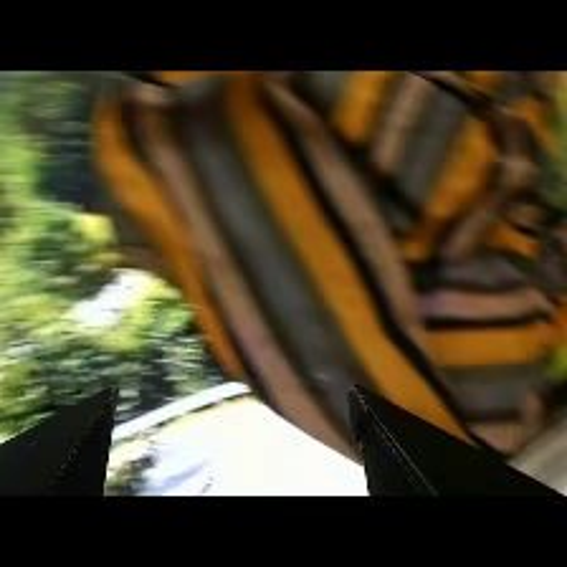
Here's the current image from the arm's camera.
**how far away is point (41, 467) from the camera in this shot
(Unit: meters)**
0.118 m or so.

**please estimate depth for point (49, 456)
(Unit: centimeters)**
It's about 12.1 cm away.

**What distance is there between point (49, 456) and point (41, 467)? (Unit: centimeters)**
Straight line: 0.3 cm.

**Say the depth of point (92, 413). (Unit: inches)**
5.6 in, roughly.

